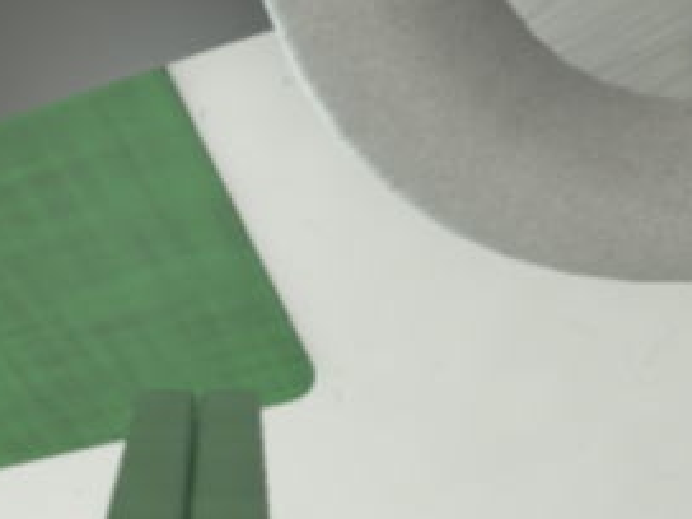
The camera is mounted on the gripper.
[request] Give the depth of the surface at <179, 26> relative to the camera. Reply in plain English.
[reply] The camera is 17.1 centimetres from the surface at <179, 26>.
[request] I need to know if the surface at <415, 461> is closer than 47 centimetres to the camera. Answer yes or no.
[reply] Yes
[request] Depth estimate for the surface at <611, 487>, please. Reply in plain English.
[reply] About 29.2 centimetres from the camera.
[request] Compute the depth of the surface at <517, 403> in camera coordinates. Reply in plain English.
[reply] Somewhere near 26.2 centimetres.
[request] Less than 40 centimetres from the camera: is that where the surface at <629, 75> is? Answer yes or no.
[reply] Yes
[request] What's the z-distance of the surface at <352, 204> from the camera? Reply in plain English.
[reply] Close to 21.0 centimetres.
